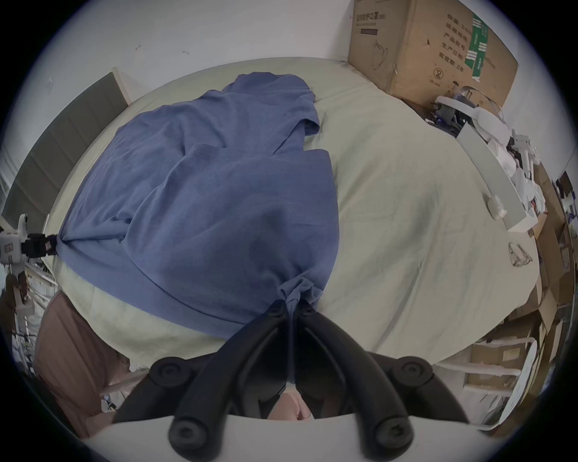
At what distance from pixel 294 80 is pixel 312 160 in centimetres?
27.9

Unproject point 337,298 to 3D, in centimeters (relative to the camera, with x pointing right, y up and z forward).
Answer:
(3.8, -5.3, 12.6)

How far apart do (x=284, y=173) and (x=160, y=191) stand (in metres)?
0.139

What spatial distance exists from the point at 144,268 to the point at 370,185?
255 mm

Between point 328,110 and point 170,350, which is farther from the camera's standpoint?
point 328,110

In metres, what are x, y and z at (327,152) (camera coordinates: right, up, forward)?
(0.046, 0.093, 0.185)

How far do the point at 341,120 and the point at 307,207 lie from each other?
193 millimetres

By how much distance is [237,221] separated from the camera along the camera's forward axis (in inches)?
5.62

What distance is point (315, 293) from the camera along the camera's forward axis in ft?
0.402

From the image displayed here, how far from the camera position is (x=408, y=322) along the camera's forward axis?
0.112 meters

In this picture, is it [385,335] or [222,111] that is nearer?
[385,335]

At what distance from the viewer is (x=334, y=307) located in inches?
4.82

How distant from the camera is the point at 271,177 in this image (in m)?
0.164

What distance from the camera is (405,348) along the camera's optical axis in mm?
103

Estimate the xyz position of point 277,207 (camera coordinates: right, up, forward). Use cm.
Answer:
(-1.0, 2.0, 14.5)

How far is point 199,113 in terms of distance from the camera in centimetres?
22.7

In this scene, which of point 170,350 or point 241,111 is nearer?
point 170,350

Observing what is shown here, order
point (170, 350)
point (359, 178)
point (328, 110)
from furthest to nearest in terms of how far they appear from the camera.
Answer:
1. point (328, 110)
2. point (359, 178)
3. point (170, 350)

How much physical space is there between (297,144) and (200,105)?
228 mm

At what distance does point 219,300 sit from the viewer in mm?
122

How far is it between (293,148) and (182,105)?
0.894 ft

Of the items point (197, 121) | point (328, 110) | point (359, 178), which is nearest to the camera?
point (359, 178)

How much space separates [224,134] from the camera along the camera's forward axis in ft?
0.654
